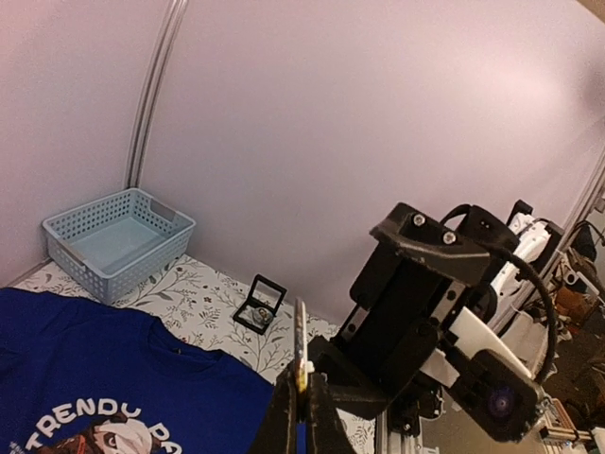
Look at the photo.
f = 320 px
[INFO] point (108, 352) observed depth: 42.3 centimeters
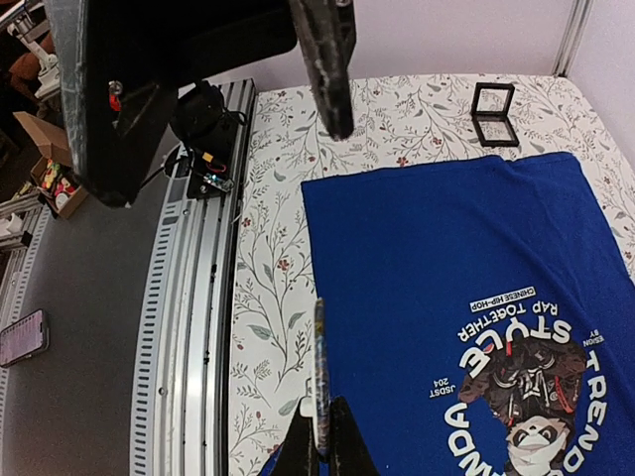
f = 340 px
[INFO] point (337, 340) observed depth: 38.3 centimeters
